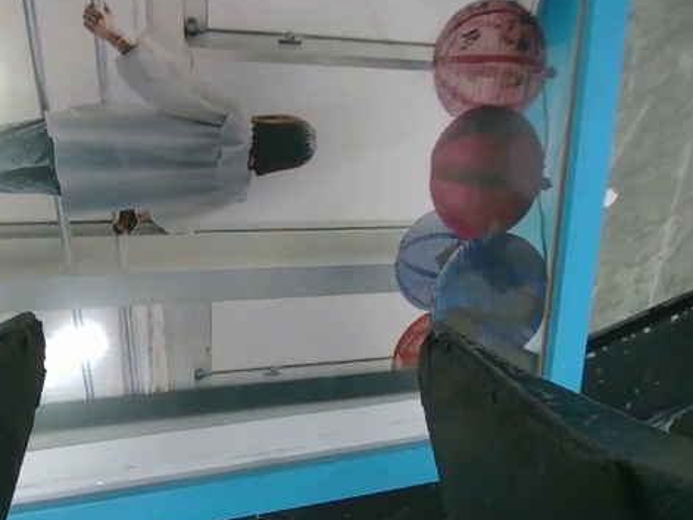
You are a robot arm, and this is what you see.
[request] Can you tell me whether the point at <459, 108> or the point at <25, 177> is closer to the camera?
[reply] The point at <25, 177>.
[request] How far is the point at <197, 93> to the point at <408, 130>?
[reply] 96 millimeters.
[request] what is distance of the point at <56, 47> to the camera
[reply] 216 millimeters.
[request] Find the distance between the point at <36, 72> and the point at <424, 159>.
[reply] 167 millimeters.
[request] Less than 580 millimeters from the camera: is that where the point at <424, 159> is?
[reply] Yes.
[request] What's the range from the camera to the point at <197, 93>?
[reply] 241 millimeters.
